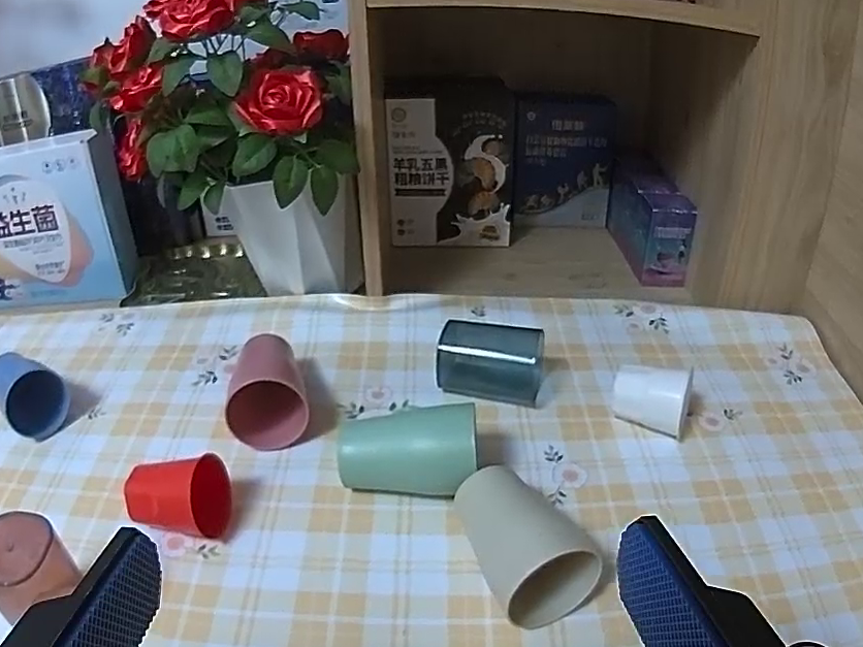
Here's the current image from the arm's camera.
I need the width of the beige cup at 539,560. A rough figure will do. 6 cm.
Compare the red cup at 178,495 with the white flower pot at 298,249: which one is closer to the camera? The red cup.
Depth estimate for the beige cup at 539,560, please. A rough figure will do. 35 cm.
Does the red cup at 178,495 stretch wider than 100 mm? Nope.
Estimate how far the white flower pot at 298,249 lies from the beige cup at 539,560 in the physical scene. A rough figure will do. 45 cm.
